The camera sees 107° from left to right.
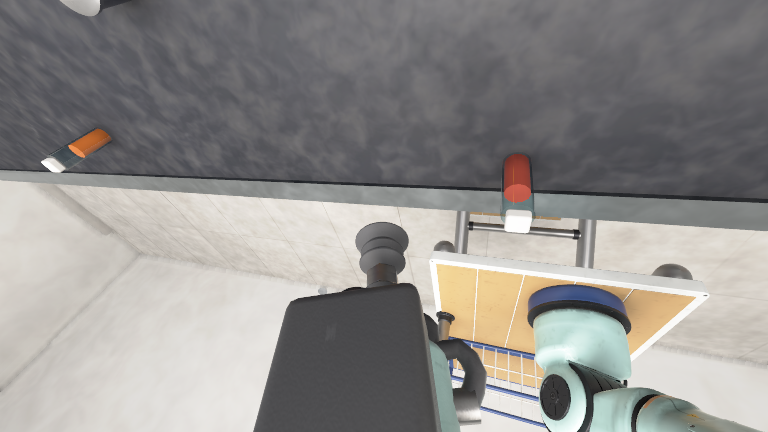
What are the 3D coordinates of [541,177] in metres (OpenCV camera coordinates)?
(0.283, -0.069, 0.519)

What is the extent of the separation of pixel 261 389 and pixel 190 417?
26.02 inches

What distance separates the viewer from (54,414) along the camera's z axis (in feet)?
9.439

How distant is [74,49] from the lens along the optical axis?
2.006 feet

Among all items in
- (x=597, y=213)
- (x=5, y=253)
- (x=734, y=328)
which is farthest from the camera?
(x=5, y=253)

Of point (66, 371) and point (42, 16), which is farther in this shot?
point (66, 371)

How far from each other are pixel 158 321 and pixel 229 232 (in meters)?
1.572

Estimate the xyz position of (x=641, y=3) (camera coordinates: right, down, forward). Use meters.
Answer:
(0.288, -0.238, 0.324)

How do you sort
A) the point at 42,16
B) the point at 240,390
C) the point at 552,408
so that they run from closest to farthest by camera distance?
the point at 552,408 < the point at 42,16 < the point at 240,390

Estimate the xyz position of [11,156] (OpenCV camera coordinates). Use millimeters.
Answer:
(-1404, -224, 1090)

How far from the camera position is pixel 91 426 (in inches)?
107.27

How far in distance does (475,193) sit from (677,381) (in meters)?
2.809

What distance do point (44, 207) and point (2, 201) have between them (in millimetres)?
318

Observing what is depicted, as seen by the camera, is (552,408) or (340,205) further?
(340,205)

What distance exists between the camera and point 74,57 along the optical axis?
0.628m

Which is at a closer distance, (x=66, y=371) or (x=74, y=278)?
(x=66, y=371)

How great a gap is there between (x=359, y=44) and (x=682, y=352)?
3.239 metres

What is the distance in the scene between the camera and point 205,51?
52.6 centimetres

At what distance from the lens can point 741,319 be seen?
1839 mm

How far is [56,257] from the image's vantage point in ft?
11.533

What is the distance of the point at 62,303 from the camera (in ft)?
11.799

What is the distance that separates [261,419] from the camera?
0.164ft

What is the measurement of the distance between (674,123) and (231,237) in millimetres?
3378
